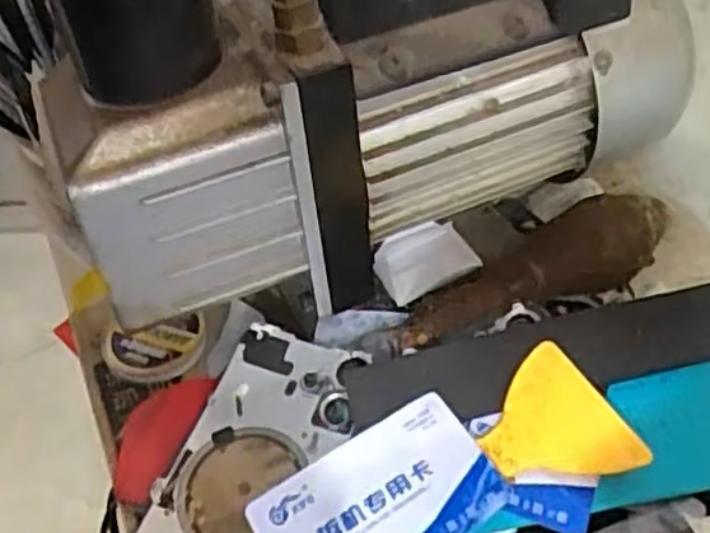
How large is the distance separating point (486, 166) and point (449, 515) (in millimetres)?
142

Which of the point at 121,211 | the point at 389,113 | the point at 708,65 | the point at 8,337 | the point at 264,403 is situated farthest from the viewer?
the point at 8,337

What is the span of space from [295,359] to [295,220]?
0.07 m

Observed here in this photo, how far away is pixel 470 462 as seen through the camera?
0.31 metres

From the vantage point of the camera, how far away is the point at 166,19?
27.8cm

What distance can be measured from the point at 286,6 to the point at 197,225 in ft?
0.29

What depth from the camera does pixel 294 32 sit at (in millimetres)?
279

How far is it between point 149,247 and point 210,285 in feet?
0.11

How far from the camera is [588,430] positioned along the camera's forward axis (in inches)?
12.45

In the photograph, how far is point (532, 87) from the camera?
0.34 metres

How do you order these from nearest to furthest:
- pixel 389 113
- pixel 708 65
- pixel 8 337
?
1. pixel 389 113
2. pixel 708 65
3. pixel 8 337

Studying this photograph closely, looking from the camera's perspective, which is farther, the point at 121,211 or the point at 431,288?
the point at 431,288

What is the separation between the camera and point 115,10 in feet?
0.92

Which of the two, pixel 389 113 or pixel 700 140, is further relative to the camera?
pixel 700 140

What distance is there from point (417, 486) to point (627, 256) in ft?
0.47

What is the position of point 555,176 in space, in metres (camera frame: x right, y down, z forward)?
(0.095, -0.044, 0.390)

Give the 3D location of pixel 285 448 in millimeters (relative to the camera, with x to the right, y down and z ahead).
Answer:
(-28, 73, 339)

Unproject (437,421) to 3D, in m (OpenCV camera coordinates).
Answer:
(0.031, 0.059, 0.325)

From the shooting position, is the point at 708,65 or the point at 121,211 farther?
the point at 708,65

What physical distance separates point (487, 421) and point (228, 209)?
13.0 cm

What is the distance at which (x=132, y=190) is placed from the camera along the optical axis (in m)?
0.28

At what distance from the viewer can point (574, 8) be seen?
33.1 centimetres

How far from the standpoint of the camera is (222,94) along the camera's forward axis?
286mm
